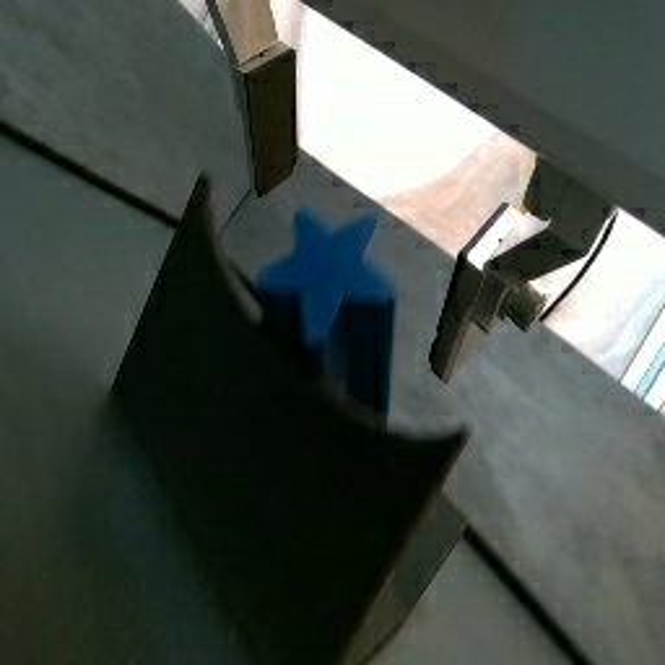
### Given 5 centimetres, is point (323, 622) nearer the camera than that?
nope

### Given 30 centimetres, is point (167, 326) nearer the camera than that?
yep

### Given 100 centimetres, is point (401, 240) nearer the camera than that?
yep

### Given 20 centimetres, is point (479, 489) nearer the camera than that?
nope

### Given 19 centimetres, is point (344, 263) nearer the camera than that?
yep

